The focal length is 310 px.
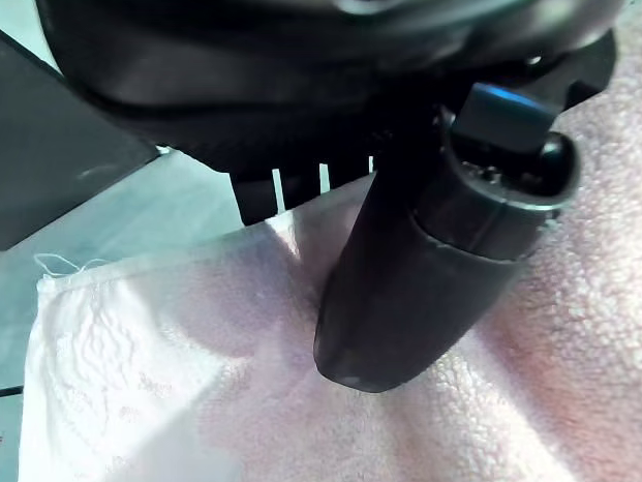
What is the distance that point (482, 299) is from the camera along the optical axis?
0.06 m

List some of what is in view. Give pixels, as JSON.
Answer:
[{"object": "cloth", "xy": [146, 397]}]

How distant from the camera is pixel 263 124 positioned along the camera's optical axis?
0.06 metres

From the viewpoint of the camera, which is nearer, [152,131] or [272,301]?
[152,131]

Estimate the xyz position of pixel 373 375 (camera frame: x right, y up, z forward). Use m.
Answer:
(0.013, -0.034, 0.076)

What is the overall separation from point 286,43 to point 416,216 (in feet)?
0.11

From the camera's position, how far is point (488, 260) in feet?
0.18

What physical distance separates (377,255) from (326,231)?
0.04 m

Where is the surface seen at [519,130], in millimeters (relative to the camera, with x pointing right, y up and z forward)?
(31, 17, 49)

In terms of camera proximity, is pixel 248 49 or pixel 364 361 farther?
pixel 364 361

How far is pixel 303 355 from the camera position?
0.333ft

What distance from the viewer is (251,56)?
0.05 meters

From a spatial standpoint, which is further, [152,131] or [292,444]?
[292,444]

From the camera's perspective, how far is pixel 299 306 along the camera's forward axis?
0.338 feet

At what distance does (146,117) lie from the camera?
0.197ft

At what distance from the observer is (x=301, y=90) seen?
5.5 cm

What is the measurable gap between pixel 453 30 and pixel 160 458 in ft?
0.53

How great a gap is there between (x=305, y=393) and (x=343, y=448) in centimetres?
2.0
